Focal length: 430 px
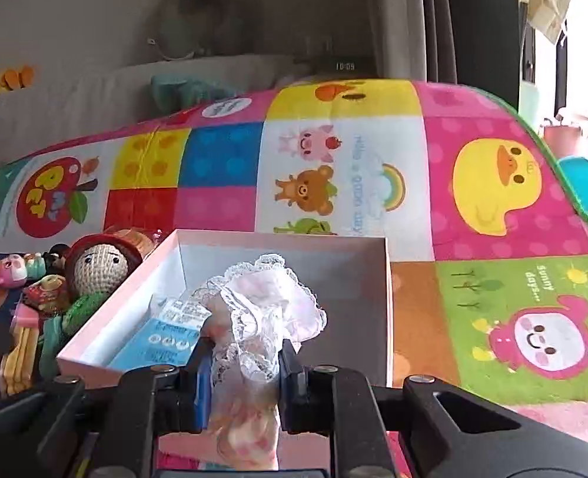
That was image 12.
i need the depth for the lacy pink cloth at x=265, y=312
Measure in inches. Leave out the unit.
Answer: 5.1
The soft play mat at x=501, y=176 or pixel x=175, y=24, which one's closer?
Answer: soft play mat at x=501, y=176
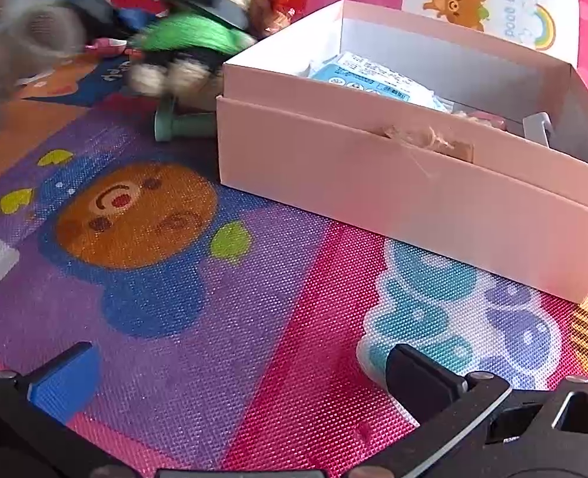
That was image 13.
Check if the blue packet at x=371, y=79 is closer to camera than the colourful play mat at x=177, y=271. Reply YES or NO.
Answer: NO
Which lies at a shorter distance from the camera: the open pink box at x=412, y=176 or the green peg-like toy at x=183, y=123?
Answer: open pink box
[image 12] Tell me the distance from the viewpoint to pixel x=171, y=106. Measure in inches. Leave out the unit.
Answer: 42.0
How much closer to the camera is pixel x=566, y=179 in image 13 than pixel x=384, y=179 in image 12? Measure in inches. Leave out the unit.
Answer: 13.5
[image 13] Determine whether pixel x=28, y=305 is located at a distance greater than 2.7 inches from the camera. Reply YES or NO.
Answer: YES
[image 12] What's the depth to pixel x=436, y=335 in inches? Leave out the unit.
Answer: 14.0
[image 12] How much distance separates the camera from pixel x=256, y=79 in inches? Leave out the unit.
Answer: 43.1
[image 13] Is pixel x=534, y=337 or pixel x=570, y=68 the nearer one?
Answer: pixel x=534, y=337
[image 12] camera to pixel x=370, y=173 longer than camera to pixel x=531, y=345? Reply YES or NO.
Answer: YES
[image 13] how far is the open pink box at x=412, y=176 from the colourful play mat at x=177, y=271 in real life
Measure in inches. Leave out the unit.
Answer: 4.3
